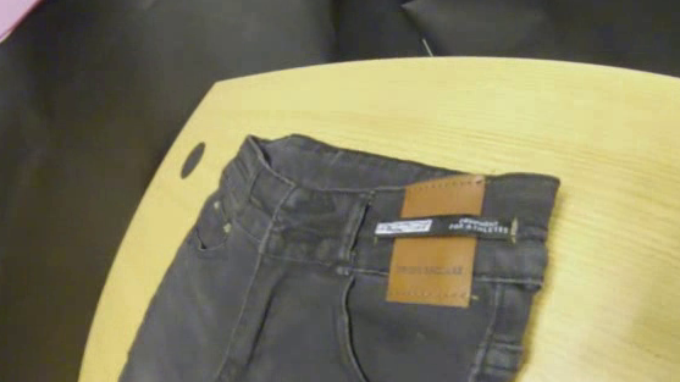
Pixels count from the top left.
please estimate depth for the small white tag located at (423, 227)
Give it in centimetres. 16.7
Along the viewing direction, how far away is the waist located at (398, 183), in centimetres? 20.5
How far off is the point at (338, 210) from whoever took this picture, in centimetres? 21.6
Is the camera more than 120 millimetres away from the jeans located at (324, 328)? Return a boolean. true
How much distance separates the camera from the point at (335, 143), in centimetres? 28.1
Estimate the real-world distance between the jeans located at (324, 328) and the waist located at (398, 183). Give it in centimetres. 9.3
